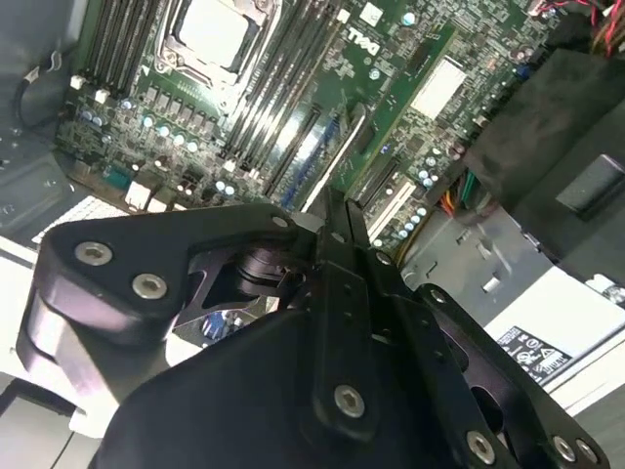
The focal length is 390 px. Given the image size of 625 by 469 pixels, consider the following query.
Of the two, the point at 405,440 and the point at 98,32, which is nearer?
the point at 405,440

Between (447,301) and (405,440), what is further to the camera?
(447,301)

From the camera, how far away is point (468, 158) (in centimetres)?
29.8

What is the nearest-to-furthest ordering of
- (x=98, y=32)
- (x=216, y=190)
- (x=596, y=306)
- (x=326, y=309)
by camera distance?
(x=326, y=309), (x=596, y=306), (x=98, y=32), (x=216, y=190)

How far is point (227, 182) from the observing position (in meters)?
0.35

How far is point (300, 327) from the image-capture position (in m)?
0.09

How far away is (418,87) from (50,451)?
1.88 metres

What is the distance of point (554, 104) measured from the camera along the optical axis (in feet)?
0.79

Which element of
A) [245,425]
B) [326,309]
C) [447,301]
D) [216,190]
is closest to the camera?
[245,425]

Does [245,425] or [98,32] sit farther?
[98,32]

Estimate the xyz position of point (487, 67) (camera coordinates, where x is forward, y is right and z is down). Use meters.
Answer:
(0.296, 0.136, -0.126)

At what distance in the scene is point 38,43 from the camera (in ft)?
0.88

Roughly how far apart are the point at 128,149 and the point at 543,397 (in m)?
0.35

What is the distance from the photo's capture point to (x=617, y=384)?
487 mm

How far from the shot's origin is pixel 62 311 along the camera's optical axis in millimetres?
70

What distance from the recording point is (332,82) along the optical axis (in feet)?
1.01

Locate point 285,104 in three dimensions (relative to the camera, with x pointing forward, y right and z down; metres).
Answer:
(0.316, -0.021, -0.104)

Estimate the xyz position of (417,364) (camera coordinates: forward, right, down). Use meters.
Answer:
(0.082, 0.023, 0.028)

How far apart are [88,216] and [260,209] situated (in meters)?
0.25

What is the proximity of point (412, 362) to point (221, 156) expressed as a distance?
0.29 metres

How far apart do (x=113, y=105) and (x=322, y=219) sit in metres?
0.26

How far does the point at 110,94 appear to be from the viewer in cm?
30.6
